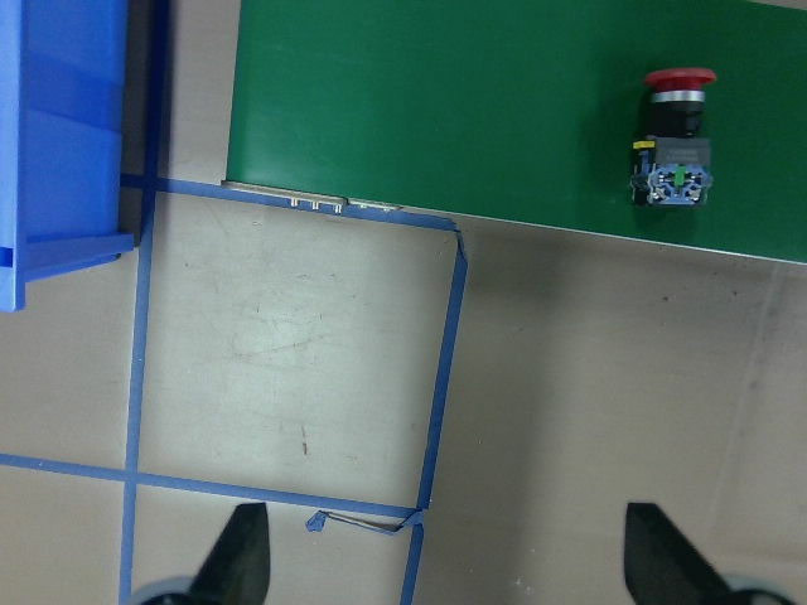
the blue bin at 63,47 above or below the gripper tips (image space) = above
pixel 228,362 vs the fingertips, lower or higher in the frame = higher
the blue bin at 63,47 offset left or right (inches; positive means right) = -8
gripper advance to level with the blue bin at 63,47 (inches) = 8
